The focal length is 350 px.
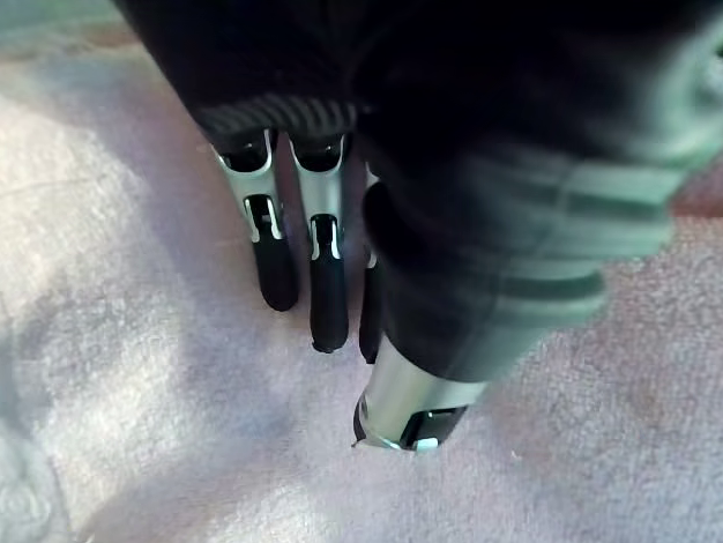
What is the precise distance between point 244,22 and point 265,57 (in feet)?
0.04

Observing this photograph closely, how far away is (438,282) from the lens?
6.1 cm

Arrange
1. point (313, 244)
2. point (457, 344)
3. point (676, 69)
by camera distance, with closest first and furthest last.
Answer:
point (676, 69) < point (457, 344) < point (313, 244)

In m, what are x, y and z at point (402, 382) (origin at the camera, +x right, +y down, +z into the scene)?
(0.009, 0.026, 0.079)

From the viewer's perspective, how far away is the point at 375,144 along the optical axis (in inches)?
2.42

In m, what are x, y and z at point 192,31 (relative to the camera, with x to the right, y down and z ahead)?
(-0.033, -0.046, 0.070)

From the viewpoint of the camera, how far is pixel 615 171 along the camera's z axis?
1.90 inches

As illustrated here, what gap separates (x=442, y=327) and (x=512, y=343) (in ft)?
0.04

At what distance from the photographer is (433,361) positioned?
0.07m

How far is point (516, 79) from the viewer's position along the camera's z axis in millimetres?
45

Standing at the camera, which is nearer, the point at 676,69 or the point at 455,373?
the point at 676,69

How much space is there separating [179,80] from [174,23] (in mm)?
17

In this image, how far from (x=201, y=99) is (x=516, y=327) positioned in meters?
0.09

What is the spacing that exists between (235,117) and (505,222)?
7.9 cm

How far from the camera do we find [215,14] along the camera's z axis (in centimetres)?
6.2

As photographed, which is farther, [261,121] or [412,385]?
[261,121]

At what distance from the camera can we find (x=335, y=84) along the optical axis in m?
0.08

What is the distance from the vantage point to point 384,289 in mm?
73

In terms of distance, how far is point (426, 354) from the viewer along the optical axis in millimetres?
71

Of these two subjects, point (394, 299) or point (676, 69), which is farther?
point (394, 299)

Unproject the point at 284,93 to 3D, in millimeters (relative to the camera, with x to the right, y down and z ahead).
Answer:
(-18, -43, 86)

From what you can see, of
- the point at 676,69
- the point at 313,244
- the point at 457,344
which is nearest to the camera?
the point at 676,69

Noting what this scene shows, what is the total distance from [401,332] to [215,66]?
0.07 metres
